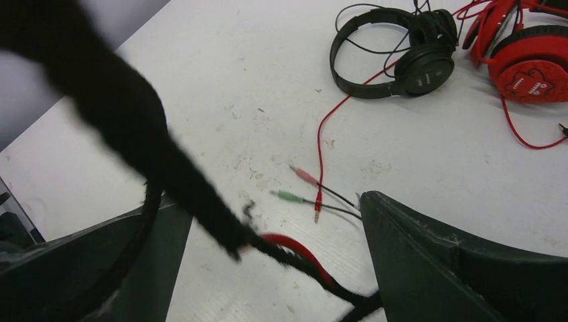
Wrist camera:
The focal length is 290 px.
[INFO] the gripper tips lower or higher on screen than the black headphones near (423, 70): Lower
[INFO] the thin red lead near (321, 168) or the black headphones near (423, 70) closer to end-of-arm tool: The thin red lead
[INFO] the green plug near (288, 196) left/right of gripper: Right
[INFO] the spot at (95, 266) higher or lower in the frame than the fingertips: Lower
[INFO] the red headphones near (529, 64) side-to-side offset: 27.0 centimeters to the right
